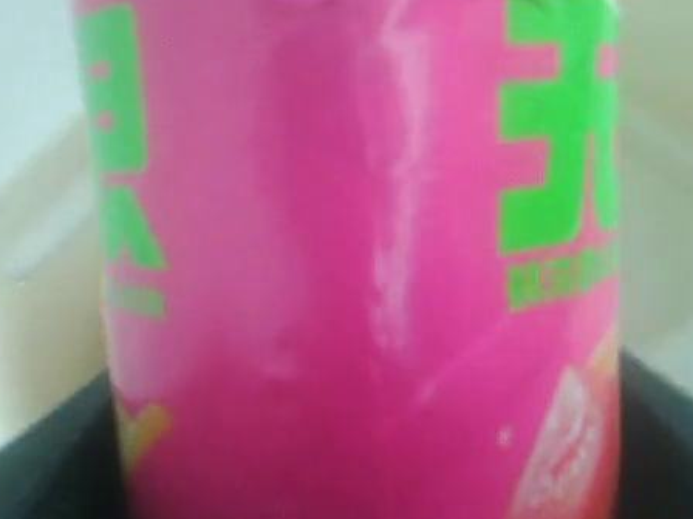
The distance from the camera to point (231,470) is 3.2 inches.
The real-world distance between point (402,507) and point (84,172) is approximately 13.2 inches.
Seen from the camera, point (252,405) lies at a depth of 3.1 inches.
